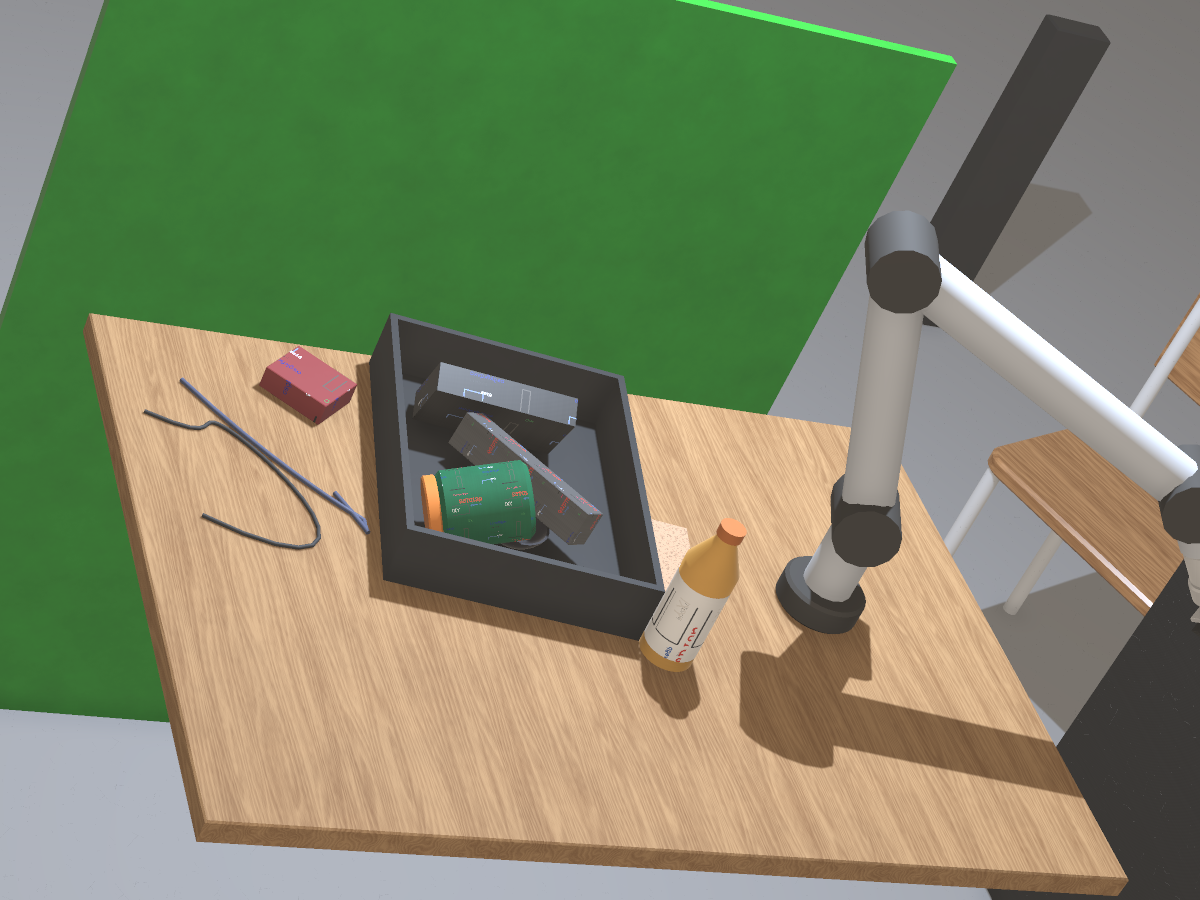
1. What distance is the box at pixel [546, 485] from the camera at, in metres?
3.00 metres
2. What distance is the jar at pixel [481, 502] from the camera at, in metres?
2.88 metres
3. What distance is the spot at [264, 871] from the camera at, in metres?
3.74 metres
